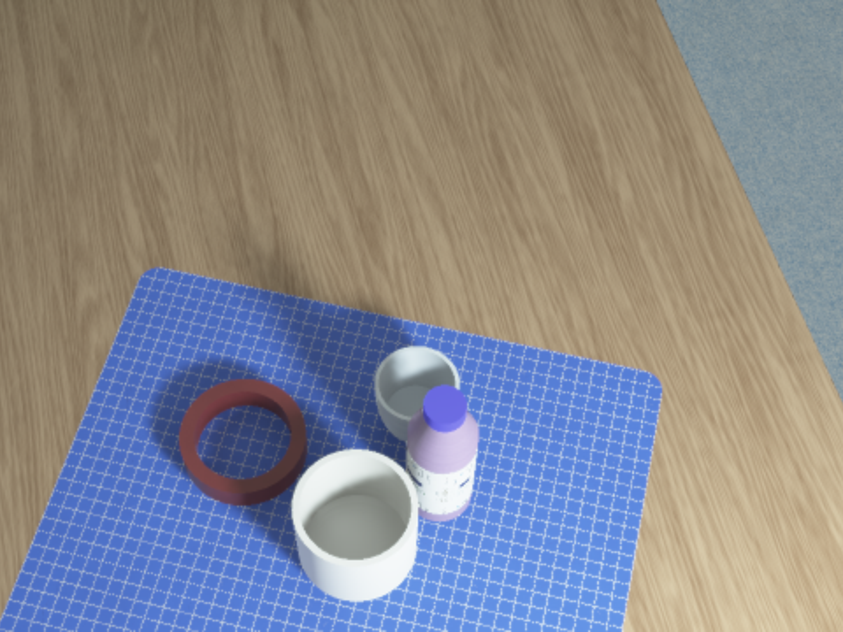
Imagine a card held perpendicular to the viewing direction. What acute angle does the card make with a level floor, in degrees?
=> 31 degrees
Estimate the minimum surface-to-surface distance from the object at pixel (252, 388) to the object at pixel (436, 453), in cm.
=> 8 centimetres
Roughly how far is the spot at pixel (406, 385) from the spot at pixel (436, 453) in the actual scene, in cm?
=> 15 centimetres
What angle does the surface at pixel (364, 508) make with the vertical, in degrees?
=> 90 degrees
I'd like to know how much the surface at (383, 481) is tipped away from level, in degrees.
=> 90 degrees
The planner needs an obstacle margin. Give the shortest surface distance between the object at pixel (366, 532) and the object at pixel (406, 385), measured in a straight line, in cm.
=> 4 centimetres
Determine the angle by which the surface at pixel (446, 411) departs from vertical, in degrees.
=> 90 degrees
